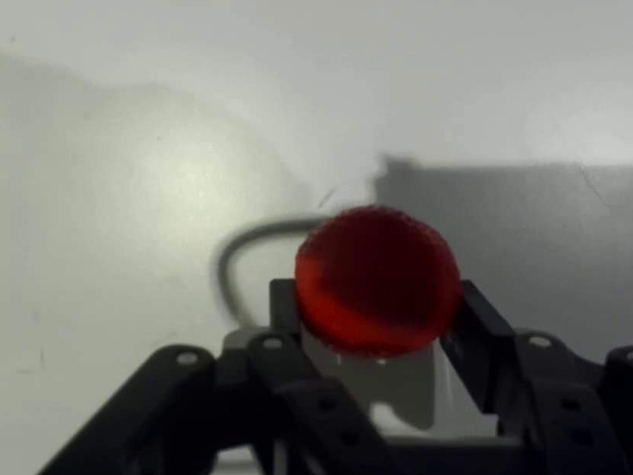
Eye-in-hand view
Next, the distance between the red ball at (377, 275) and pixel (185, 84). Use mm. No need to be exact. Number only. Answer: 110
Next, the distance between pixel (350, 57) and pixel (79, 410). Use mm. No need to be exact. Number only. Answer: 172
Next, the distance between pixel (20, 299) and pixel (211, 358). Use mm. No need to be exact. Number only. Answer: 137
